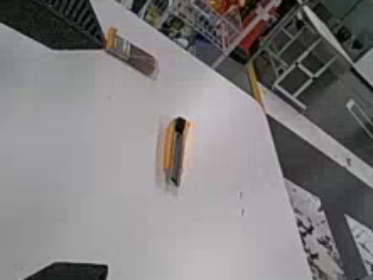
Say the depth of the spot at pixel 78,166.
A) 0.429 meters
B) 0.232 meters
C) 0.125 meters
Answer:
A) 0.429 meters
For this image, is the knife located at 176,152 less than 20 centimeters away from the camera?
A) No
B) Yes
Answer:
A) No
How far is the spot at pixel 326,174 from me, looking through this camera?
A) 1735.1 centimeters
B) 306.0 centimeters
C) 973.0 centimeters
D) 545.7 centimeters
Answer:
B) 306.0 centimeters
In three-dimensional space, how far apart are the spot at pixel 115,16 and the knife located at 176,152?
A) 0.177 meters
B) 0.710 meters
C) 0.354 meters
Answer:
C) 0.354 meters
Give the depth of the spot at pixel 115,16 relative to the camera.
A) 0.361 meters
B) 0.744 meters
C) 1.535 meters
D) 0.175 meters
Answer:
B) 0.744 meters
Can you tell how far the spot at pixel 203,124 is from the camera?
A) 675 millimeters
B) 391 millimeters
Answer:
A) 675 millimeters
